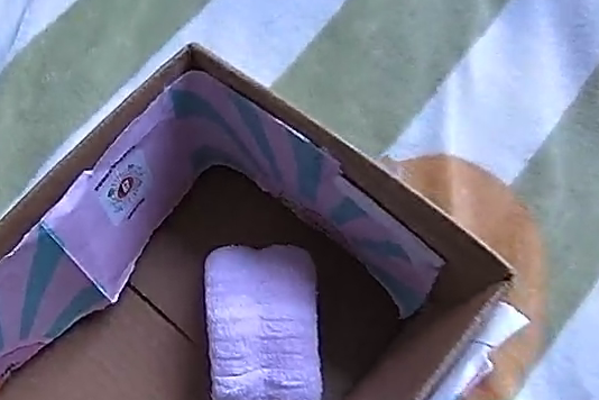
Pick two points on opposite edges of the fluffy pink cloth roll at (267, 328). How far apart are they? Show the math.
Real size ≈ 4.8 cm
Endpoints: (208, 332), (316, 325)
Size in pixels = √((316 − 208)² + (332 − 325)²) = 108 px
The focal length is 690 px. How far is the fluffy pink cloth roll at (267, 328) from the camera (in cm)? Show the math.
Depth = focal length × real size ÷ size in pixels = 690 × 4.8 ÷ 108 = 30.7 cm
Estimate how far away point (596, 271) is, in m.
0.332
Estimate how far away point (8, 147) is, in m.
0.379
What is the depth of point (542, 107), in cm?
35.1
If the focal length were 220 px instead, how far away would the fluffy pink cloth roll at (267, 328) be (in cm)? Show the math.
Depth = focal length × real size ÷ size in pixels = 220 × 4.8 ÷ 108 = 9.8 cm
